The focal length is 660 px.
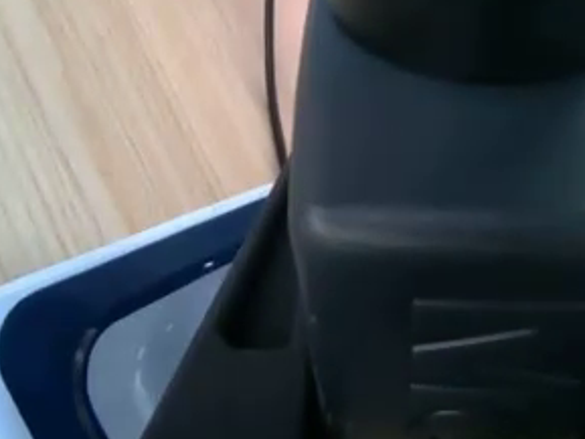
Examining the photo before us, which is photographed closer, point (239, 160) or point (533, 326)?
point (533, 326)

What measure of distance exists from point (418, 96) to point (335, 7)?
0.01 meters

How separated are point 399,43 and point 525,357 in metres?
0.03

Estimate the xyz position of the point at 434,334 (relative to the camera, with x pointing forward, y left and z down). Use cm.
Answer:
(6.3, -1.4, 1.1)

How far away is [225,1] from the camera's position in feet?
1.14

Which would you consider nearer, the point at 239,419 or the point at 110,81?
the point at 239,419

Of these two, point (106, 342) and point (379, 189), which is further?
point (106, 342)

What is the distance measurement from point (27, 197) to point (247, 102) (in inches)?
5.63

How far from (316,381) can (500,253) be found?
1.16 inches

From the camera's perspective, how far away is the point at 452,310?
60mm

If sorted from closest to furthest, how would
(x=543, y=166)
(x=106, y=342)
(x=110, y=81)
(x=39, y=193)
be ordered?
(x=543, y=166)
(x=106, y=342)
(x=39, y=193)
(x=110, y=81)

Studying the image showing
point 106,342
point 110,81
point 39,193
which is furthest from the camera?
point 110,81

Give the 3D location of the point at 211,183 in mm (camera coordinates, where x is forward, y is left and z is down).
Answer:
(270, 31, -15)

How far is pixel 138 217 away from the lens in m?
0.23

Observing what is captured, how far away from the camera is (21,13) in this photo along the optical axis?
9.03 inches

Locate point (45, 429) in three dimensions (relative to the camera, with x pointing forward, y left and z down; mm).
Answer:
(108, 36, 31)

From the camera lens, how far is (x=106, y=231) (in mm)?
216

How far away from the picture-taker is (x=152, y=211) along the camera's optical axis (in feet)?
0.78

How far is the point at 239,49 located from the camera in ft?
1.11

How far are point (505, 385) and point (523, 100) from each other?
0.03 metres

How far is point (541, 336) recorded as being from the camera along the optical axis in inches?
2.43

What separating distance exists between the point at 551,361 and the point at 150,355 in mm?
77

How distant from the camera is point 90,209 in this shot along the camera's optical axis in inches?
8.47
